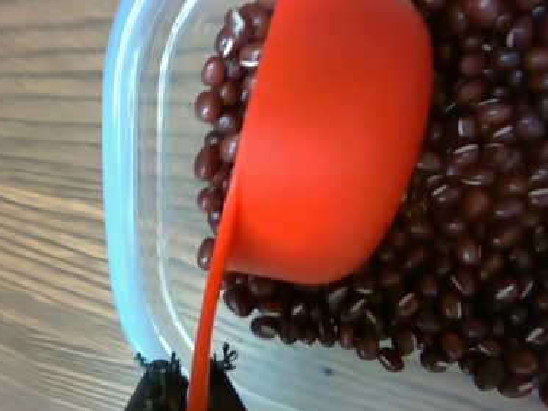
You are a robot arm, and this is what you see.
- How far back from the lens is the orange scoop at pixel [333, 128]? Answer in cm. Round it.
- About 9 centimeters.
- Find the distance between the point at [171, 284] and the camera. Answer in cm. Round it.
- About 18 centimeters.
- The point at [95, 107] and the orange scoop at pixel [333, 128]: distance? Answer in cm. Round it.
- About 11 centimeters.
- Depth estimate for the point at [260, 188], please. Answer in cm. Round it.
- About 9 centimeters.
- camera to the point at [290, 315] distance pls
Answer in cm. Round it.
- About 12 centimeters.
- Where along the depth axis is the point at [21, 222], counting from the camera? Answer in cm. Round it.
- About 20 centimeters.
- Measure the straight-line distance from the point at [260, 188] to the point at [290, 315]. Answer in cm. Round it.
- About 4 centimeters.
